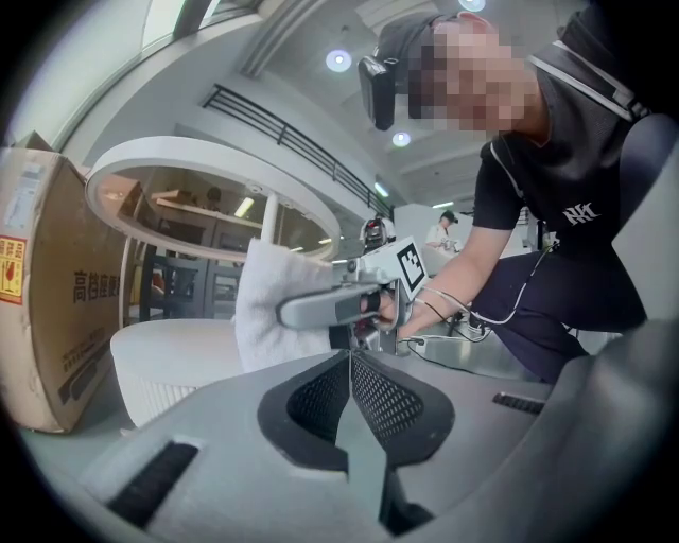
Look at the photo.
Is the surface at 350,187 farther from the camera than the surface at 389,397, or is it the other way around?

The surface at 350,187

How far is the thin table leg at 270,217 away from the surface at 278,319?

10.1 cm

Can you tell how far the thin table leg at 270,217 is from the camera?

15.1 cm

